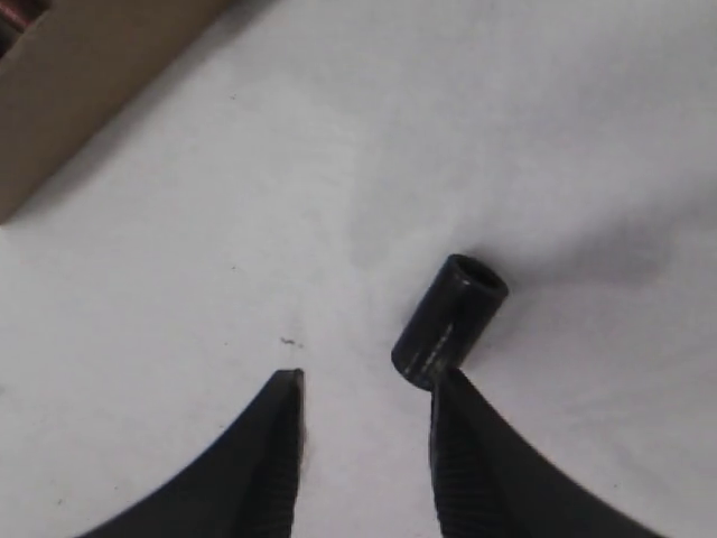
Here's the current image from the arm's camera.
sensor-to-black sleeve @ 452,322 distance (mm): 139
pixel 618,294 / the black sleeve @ 452,322 distance (mm): 43
measured depth of pixel 22,169 (mm): 164
Euclidean distance pixel 361,501 to pixel 634,178 (mm): 129
pixel 652,520 or pixel 361,501 farther away: pixel 361,501
camera depth of pixel 618,294 (mm): 140
camera range to pixel 634,178 (mm): 132
pixel 397,95 distance from viewpoint (mm): 144
